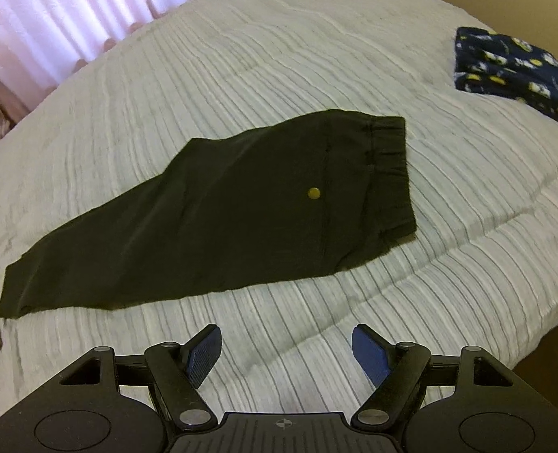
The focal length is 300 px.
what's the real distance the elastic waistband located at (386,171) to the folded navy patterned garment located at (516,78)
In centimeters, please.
I'd say 37.9 cm.
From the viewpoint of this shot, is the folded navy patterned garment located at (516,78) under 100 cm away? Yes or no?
Yes
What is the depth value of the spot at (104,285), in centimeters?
The spot at (104,285) sits about 41.4 cm away.
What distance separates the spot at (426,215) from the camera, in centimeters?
Roughly 35.6 cm from the viewpoint.
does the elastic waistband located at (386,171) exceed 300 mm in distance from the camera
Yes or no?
Yes
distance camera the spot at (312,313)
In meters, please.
Looks like 0.330 m.
